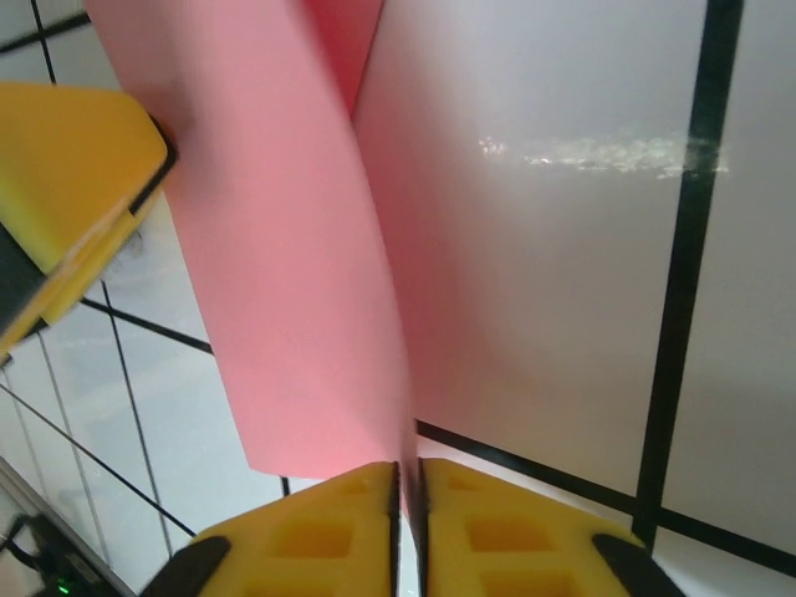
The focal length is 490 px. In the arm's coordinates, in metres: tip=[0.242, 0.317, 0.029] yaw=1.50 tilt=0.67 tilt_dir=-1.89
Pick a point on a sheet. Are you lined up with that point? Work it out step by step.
Sheet: at (287, 275)
Where the gripper would land if it went straight down: (457, 442)
Offset right in the image ≈ -0.047 m
Offset up in the image ≈ 0.032 m
Image right, in the arm's axes = (cos(yaw), sin(yaw)) = (cos(1.50), sin(1.50)) = (0.071, 0.997)
Image up, in the arm's axes = (-sin(yaw), cos(yaw)) = (-0.997, 0.071)
Move = offset right * image right + offset up * image up = -0.047 * (0.071, 0.997) + 0.032 * (-0.997, 0.071) = (-0.035, -0.045) m
Target = tip + move = (0.242, 0.317) + (-0.035, -0.045) = (0.207, 0.272) m
Distance to move = sqrt((-0.035)^2 + (-0.045)^2) = 0.057 m
Lined up (within 0.02 m)? 0.057 >= 0.02, so no
